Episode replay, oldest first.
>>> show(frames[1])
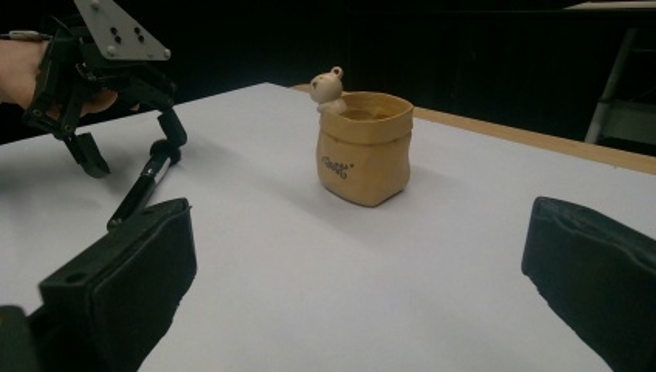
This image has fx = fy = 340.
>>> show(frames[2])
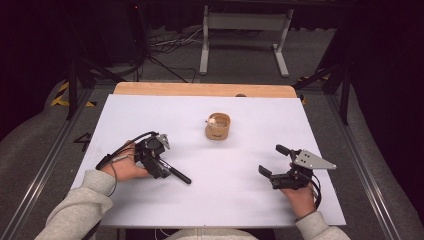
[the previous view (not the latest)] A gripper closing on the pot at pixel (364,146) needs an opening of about 7.5 cm.
